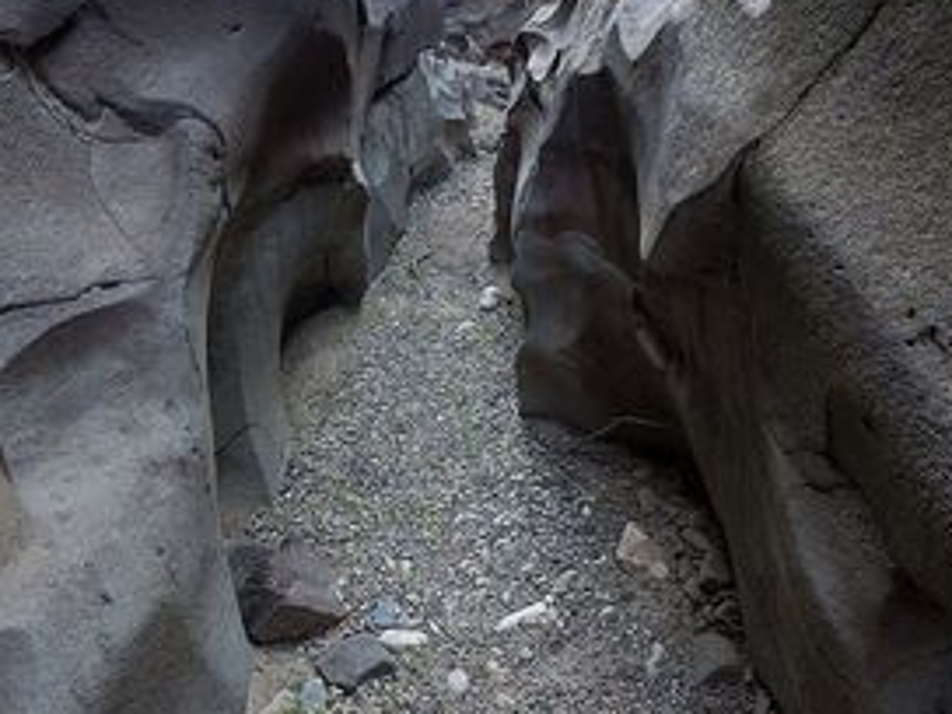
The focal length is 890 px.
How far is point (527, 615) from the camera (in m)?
2.495
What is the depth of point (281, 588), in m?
2.455
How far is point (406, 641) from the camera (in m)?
2.428
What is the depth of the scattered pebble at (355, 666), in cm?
232.4
